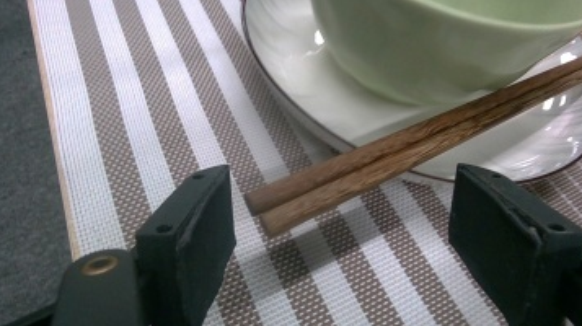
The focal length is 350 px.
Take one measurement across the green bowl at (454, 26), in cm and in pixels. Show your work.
Actual span ≈ 9.0 cm
Edges: (325, 37), (576, 37)
Apparent span = 576 − 325 = 251 px
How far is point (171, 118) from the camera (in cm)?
16.0
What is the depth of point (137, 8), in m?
0.196
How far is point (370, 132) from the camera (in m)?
0.167
